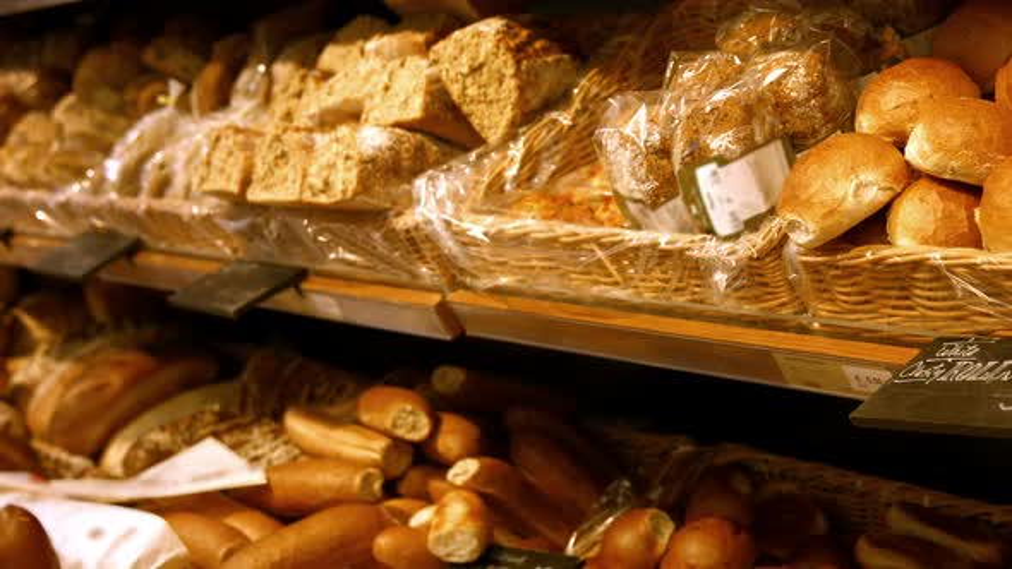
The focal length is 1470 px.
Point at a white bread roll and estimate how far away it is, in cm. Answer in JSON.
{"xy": [839, 187], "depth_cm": 115.1}
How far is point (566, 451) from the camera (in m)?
1.614
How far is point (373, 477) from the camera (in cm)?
160.5
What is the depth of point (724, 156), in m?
1.250
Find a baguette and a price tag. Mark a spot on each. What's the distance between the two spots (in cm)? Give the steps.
Baguette: pixel (314, 487), depth ≈ 162.9 cm
Price tag: pixel (235, 288), depth ≈ 160.4 cm
Gap across the image ≈ 23.5 cm
Depth gap = 162.9 − 160.4 = 2.5 cm
Total distance = √(gap across the image² + depth gap²) = √(23.5² + 2.5²) = 23.6 cm
